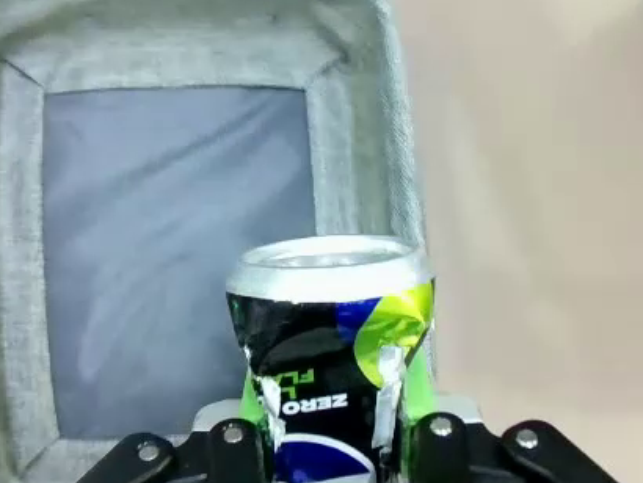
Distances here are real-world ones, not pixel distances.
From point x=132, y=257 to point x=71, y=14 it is 14.2 cm.
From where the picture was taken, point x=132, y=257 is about 30.9 cm away.
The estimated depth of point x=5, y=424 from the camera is 26.4 cm.
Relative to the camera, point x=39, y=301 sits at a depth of 29.0 cm.
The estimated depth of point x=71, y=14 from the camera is 27.5 cm.
